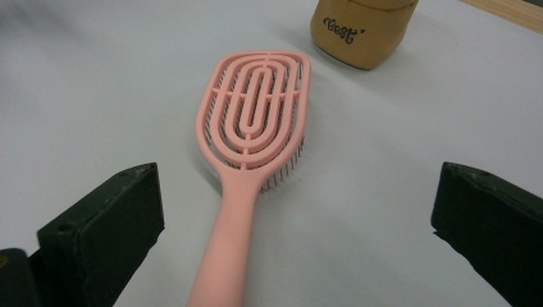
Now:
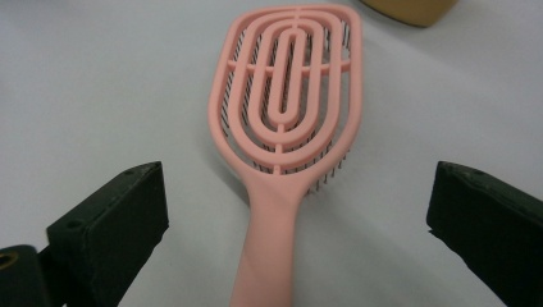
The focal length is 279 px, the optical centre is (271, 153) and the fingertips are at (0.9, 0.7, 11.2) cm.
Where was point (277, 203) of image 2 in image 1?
[242, 192]
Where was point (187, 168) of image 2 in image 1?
[177, 170]
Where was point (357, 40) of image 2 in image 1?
[306, 76]
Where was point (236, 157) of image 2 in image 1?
[215, 159]
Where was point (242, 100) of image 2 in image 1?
[221, 117]
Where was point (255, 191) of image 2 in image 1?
[226, 183]
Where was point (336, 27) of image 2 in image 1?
[293, 67]
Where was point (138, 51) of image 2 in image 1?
[143, 80]
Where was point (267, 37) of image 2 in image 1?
[243, 73]
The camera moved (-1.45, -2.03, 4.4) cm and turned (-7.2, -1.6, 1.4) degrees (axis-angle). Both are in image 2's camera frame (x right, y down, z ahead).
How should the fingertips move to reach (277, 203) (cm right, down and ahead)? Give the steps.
In image 1: (242, 192)
Lens distortion: small
Corrected for the turn = (242, 192) rotated by (7.2, 1.6, -1.4) degrees = (251, 157)
Shift in y = 157 - 203 = -46 px
Pixels from centre = 157 - 153 = 4 px
Depth = (focal length × move down - pixels from centre × move ahead) / shift = (279 × (-2.03) - 4 × 4.4) / (-46) = (-566.37 - 17.6) / (-46) = -583.97 / (-46) = 12.7 cm
Right of the camera = (x - centre x) × depth / focal length = (277 - 271) × 12.7 / 279 = 0.3 cm
Down from the camera = (y - centre y) × depth / focal length = (203 - 153) × 12.7 / 279 = 2.3 cm
Offset = (right, down, depth) - fingertips = (0.3, 2.3, 12.7) - (0.9, 0.7, 11.2) = (-0.6, 1.6, 1.5) cm
Between the fingers? no
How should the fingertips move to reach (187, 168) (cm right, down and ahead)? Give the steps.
In image 1: (177, 170)
Lens distortion: small
Corrected for the turn = (177, 170) rotated by (7.2, 1.6, -1.4) degrees = (186, 137)
Shift in y = 137 - 168 = -31 px
Pixels from centre = 137 - 153 = -16 px
Depth = (focal length × move down - pixels from centre × move ahead) / shift = (279 × (-2.03) - (-16) × 4.4) / (-31) = (-566.37 - (-70.4)) / (-31) = -495.97 / (-31) = 16.0 cm
Right of the camera = (x - centre x) × depth / focal length = (187 - 271) × 16.0 / 279 = -4.8 cm
Down from the camera = (y - centre y) × depth / focal length = (168 - 153) × 16.0 / 279 = 0.9 cm
Offset = (right, down, depth) - fingertips = (-4.8, 0.9, 16.0) - (0.9, 0.7, 11.2) = (-5.7, 0.2, 4.8) cm
Between the fingers? no
